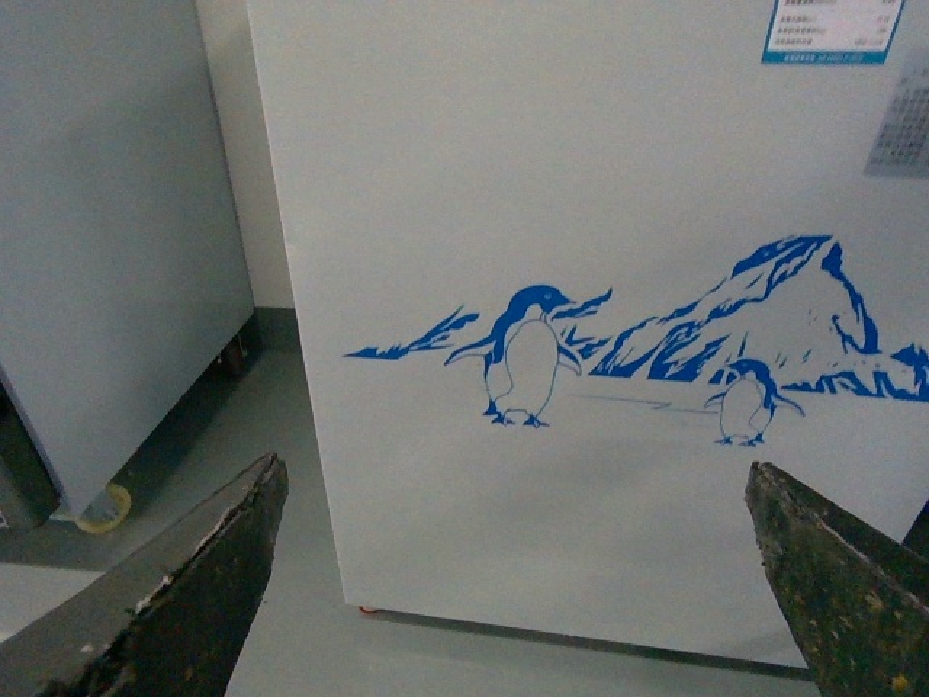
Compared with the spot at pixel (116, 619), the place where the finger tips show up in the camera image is higher.
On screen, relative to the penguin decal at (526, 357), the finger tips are lower.
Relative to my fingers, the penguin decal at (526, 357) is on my right.
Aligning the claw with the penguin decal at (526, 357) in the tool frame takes 3.9 cm right and 15.1 cm down.
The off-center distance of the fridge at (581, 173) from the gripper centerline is 6.6 cm right.
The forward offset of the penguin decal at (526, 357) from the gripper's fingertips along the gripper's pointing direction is 30.3 cm.
